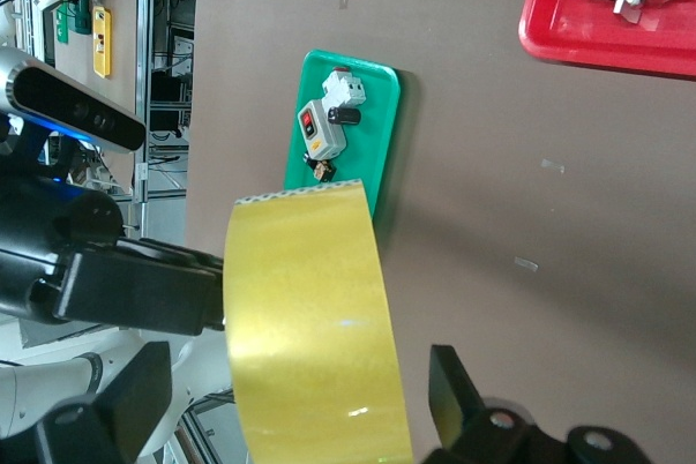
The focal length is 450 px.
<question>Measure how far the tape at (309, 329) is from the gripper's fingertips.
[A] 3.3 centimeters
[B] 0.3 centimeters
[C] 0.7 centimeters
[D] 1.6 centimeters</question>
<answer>A</answer>
